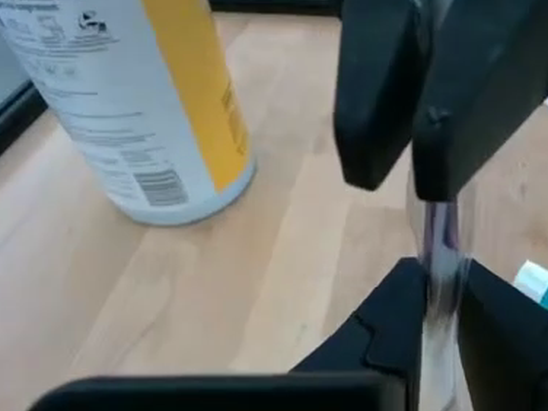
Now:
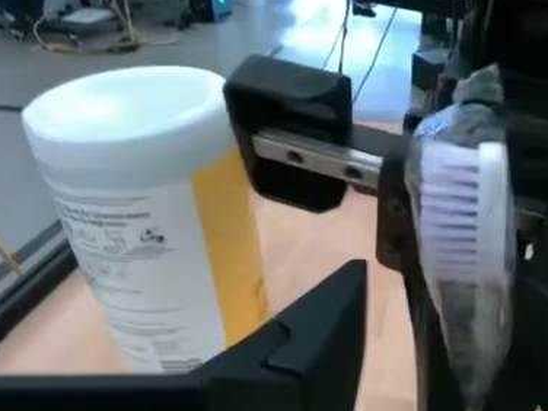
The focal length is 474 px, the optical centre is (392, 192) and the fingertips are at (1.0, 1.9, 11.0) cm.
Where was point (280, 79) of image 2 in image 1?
out of view
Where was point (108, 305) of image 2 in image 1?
[65, 112]
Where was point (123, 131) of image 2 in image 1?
out of view
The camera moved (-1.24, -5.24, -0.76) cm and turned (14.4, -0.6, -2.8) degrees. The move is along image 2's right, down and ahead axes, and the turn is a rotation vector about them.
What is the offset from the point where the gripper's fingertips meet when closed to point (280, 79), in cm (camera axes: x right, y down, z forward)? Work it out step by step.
In image 1: out of view, so can't triangulate
Depth by eye ~ 12.9 cm
Right of the camera = (x - centre x) * depth / focal length = (280 - 392) * 12.9 / 474 = -3.0 cm
Down from the camera = (y - centre y) * depth / focal length = (79 - 192) * 12.9 / 474 = -3.1 cm
Offset = (right, down, depth) - fingertips = (-3.0, -3.1, 12.9) - (1.0, 1.9, 11.0) = (-4.0, -5.0, 1.9) cm
Would closing now pinch that exact spot? no
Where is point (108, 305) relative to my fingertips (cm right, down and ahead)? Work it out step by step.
In image 1: (65, 112)
Lens distortion: small
With the camera's turn undone = (65, 112) rotated by (-14.4, 0.6, 2.8) degrees = (78, 217)
Shift in y = 217 - 305 = -88 px
Pixels from centre = 217 - 192 = 25 px
Depth = (focal length * move down - pixels from centre * move ahead) / shift = (474 * (-5.24) - 25 * (-0.76)) / (-88) = (-2483.76 - (-19)) / (-88) = -2464.76 / (-88) = 28.0 cm
Right of the camera ~ -17.0 cm
Down from the camera ~ 6.7 cm
Offset = (right, down, depth) - fingertips = (-17.0, 6.7, 28.0) - (1.0, 1.9, 11.0) = (-18.0, 4.8, 17.0) cm
Would closing now pinch that exact spot? no
